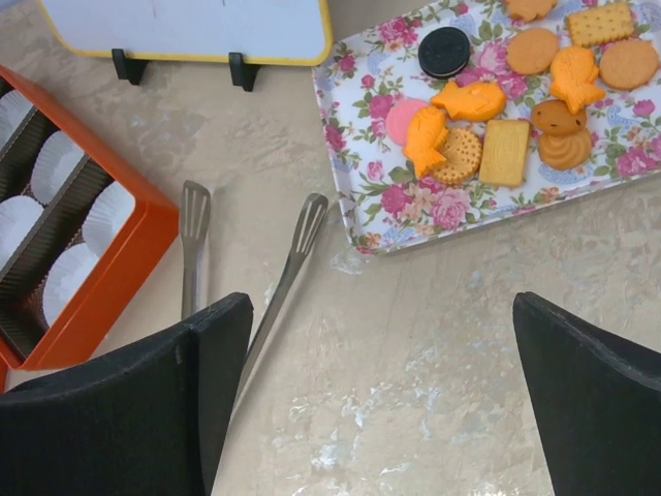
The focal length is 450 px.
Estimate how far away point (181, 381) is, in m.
0.10
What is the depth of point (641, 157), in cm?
34.6
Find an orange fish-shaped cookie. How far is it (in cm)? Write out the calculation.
Pixel: (573, 67)
Edges: (549, 88), (598, 69)
Apparent size = √((598 − 549)² + (88 − 69)²) = 53 px
Physical size ≈ 4.2 cm
Distance from the camera = focal length × physical size ÷ apparent size = 450 × 4.2 ÷ 53 = 35.7 cm
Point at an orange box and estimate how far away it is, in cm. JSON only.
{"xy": [69, 341], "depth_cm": 42.0}
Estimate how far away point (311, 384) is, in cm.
38.8
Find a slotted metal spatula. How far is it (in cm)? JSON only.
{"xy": [196, 195], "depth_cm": 42.8}
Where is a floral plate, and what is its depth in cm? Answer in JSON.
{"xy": [653, 123], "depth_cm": 34.7}
